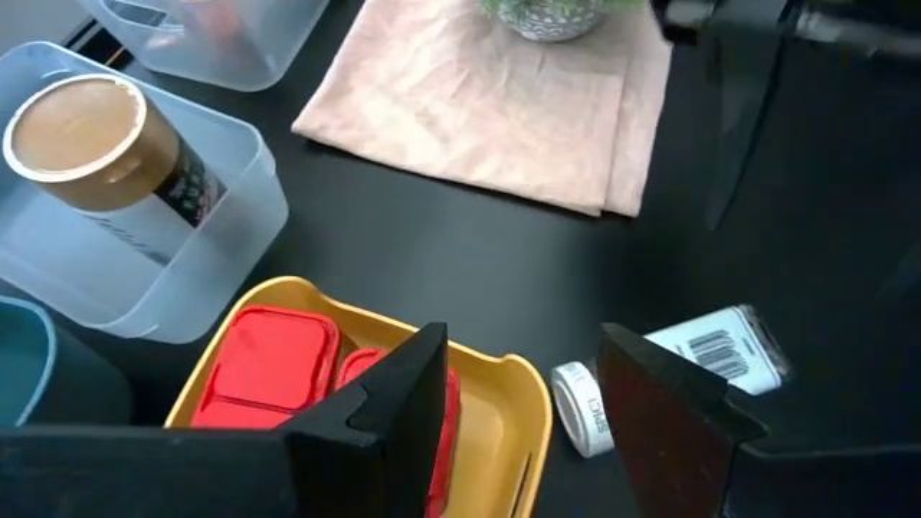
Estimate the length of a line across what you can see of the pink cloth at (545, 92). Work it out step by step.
True size ≈ 24.1 cm
Opposite edges: (341, 44), (657, 119)
Size in the image = √((657 - 341)² + (119 - 44)²) = 325 px
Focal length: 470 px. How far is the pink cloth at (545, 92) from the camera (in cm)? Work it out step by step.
Distance = focal length × true size / size in the image = 470 × 24.1 / 325 = 34.9 cm
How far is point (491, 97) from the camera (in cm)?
34.0
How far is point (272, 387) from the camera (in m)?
0.179
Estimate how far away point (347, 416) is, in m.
0.063
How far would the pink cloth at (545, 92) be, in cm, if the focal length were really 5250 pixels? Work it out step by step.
Distance = focal length × true size / size in the image = 5250 × 24.1 / 325 = 389.3 cm
